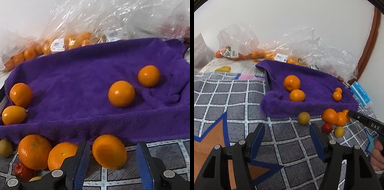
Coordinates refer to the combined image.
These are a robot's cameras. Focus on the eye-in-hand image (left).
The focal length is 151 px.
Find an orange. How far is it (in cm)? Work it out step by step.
Location: (109, 151)
Edges: (95, 160), (123, 143)
Size in pixels = √((123 - 95)² + (160 - 143)²) = 33 px
Physical size ≈ 3.0 cm
Distance = focal length × physical size / size in pixels = 151 × 3.0 / 33 = 13.7 cm
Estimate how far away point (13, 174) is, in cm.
14.6
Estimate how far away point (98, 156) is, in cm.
13.5
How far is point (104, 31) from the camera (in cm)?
32.0
